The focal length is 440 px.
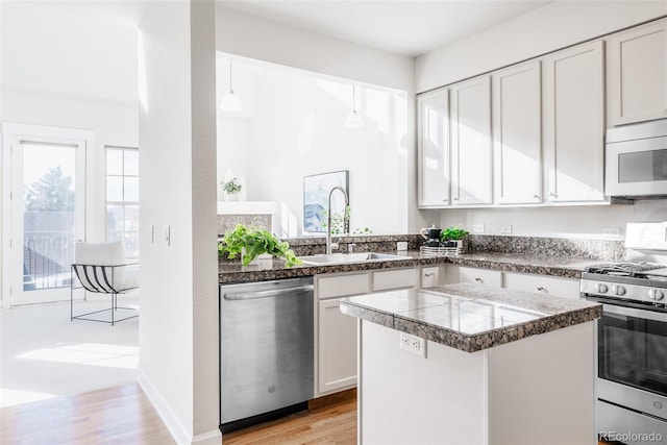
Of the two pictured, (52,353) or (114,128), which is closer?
(52,353)

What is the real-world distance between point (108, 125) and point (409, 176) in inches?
192

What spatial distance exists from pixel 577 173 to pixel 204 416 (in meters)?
2.68

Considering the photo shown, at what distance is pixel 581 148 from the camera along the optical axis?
9.33 feet

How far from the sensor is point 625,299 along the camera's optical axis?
7.22ft

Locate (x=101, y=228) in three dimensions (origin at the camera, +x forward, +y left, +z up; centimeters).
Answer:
(644, 341, -9)

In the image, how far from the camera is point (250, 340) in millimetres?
2404

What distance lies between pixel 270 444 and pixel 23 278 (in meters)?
5.31

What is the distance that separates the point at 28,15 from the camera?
5.65 metres

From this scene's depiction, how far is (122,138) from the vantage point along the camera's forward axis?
663 centimetres

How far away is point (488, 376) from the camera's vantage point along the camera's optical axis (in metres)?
1.16

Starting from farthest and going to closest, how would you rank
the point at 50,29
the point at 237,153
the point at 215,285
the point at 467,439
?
the point at 237,153, the point at 50,29, the point at 215,285, the point at 467,439

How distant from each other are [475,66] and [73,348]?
4273 mm

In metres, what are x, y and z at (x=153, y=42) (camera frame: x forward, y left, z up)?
(2.75, 1.13, 1.13)

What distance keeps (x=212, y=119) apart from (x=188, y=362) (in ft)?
4.03

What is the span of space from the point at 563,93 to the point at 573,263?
1.13 meters

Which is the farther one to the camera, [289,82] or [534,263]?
[289,82]

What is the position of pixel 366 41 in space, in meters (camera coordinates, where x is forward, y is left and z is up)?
(3.60, -0.27, 1.49)

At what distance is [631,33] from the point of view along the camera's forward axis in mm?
2586

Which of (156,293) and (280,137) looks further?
(280,137)

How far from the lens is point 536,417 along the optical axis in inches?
50.2

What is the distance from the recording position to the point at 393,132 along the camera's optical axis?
15.1 feet

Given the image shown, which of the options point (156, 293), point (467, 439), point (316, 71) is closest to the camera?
point (467, 439)
